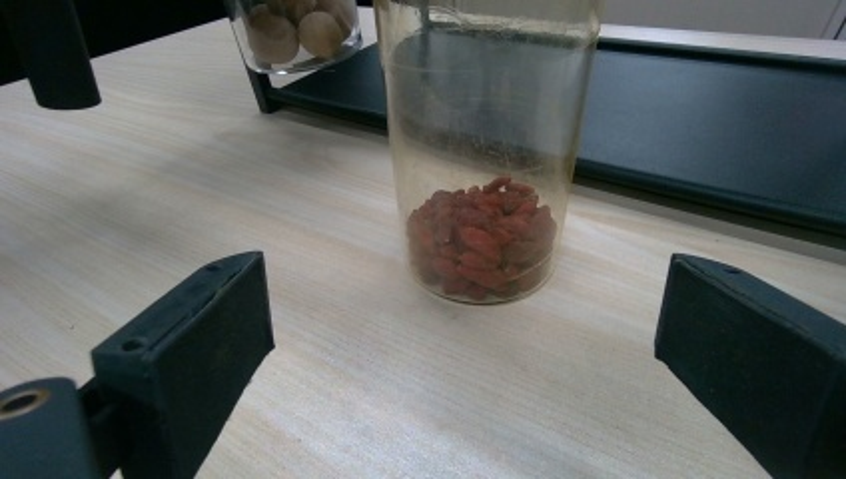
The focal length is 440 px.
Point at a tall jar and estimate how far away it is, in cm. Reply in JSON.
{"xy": [485, 58], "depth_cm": 11.4}
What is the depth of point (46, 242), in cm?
21.4
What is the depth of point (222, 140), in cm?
28.9
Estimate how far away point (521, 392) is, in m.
0.136
